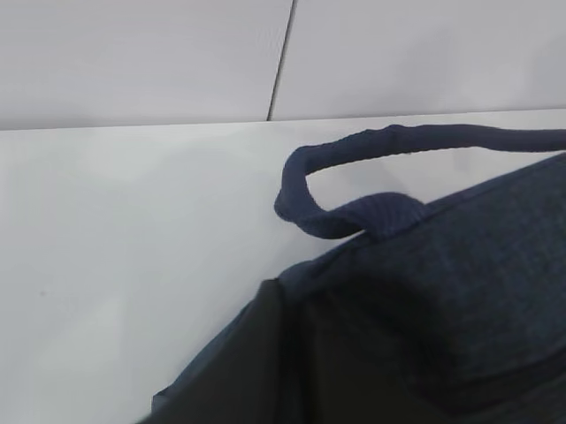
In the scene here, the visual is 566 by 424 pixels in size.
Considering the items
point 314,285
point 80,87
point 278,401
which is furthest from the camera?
point 80,87

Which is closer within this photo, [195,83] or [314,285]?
[314,285]

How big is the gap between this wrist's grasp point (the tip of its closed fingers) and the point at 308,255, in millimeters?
198

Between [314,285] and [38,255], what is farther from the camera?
[38,255]

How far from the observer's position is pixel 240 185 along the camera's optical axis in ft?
1.120

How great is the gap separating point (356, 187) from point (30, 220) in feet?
0.804

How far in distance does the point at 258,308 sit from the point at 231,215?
0.227 m

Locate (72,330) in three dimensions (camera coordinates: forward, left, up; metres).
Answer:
(0.253, 0.121, -0.077)

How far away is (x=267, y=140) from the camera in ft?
1.234

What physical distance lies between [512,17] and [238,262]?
31.3cm

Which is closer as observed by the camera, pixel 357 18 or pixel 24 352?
pixel 24 352

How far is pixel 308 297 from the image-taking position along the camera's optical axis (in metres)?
0.104

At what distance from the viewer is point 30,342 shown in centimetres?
24.5

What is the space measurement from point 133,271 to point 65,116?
149 millimetres

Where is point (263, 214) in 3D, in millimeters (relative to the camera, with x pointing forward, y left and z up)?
(329, 15, -13)

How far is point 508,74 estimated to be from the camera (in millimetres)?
445

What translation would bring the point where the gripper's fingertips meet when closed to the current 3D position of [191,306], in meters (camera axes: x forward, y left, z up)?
(0.155, 0.060, -0.037)

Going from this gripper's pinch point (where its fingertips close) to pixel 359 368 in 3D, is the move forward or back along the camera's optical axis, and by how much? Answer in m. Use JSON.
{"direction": "back", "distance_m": 0.044}

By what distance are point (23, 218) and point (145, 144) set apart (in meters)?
0.101

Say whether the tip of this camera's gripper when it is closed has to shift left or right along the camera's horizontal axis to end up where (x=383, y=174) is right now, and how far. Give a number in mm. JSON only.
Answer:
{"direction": "right", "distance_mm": 87}

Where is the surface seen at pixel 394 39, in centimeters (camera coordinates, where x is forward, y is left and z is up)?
(36.3, -9.3, 13.1)

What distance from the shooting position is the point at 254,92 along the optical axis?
1.223ft

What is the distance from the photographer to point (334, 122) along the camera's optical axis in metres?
0.411

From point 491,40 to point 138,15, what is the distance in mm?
303

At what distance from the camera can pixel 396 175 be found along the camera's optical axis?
15.40 inches

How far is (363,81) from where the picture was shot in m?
0.397

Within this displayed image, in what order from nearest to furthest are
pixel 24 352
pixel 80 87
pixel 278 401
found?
pixel 278 401, pixel 24 352, pixel 80 87
